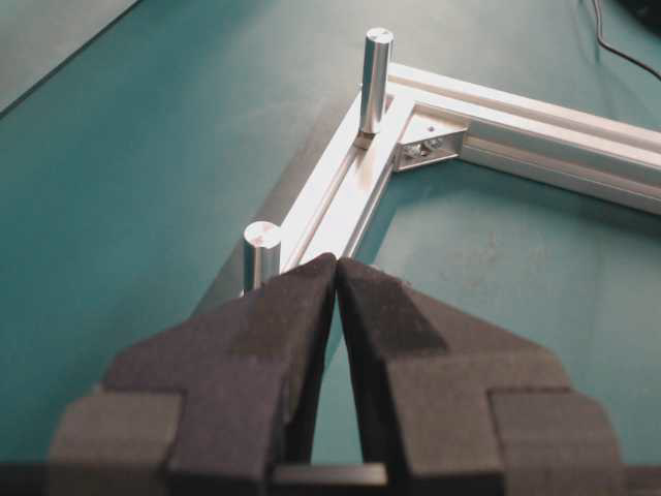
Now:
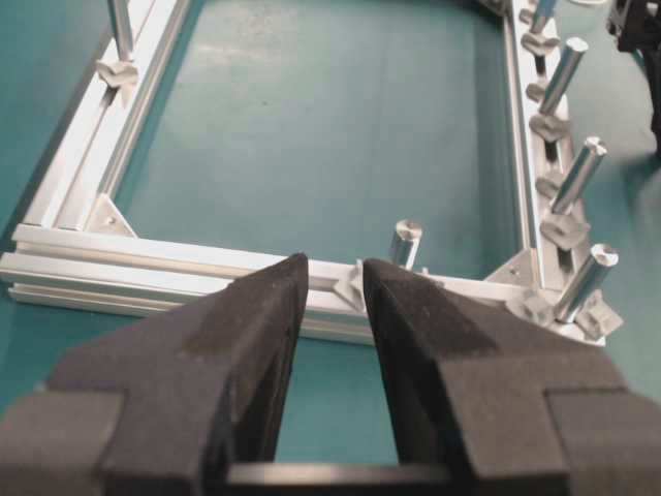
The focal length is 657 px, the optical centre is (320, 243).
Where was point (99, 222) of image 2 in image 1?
out of view
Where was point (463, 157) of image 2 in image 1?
out of view
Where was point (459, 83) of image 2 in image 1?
out of view
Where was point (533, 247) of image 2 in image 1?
out of view
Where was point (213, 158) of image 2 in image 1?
out of view
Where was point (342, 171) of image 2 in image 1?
out of view
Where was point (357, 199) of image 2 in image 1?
out of view
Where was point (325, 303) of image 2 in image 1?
out of view
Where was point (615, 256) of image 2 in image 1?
out of view
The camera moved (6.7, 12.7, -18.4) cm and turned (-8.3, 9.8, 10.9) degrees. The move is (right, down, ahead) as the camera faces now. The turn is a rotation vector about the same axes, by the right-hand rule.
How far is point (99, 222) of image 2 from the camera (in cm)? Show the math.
In image 1: out of view, so can't triangulate
Depth ~ 35.9 cm
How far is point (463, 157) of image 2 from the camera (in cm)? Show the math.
In image 1: out of view, so can't triangulate
Depth ~ 43.6 cm
